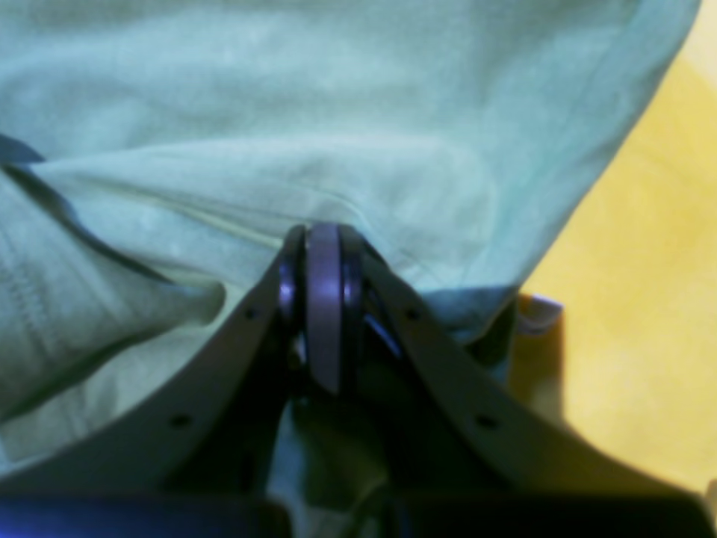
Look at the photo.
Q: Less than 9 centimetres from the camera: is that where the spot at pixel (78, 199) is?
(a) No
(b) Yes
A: a
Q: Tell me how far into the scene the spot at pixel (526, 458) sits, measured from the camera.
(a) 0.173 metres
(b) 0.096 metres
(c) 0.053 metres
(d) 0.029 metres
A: c
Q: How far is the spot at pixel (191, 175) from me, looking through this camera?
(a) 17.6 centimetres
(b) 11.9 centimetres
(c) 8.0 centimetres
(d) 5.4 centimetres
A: b
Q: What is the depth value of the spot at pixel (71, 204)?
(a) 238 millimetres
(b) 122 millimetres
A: b
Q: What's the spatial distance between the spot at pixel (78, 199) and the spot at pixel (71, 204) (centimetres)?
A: 0.3 centimetres
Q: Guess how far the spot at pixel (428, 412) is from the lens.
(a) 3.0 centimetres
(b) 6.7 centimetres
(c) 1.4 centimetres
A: b
